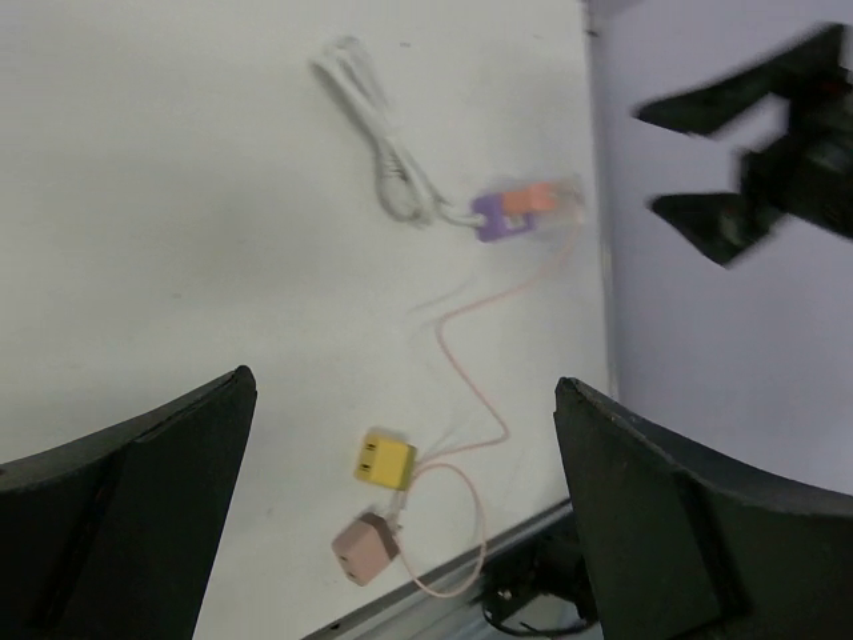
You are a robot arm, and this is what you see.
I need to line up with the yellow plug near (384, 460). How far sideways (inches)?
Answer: Left 1.2 inches
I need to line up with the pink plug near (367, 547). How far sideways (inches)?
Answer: Left 1.7 inches
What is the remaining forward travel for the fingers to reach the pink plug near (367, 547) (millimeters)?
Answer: Around 51 millimeters
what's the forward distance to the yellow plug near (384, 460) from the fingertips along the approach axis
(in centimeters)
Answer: Around 11.6 centimeters
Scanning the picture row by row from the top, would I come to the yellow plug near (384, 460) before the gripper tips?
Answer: No
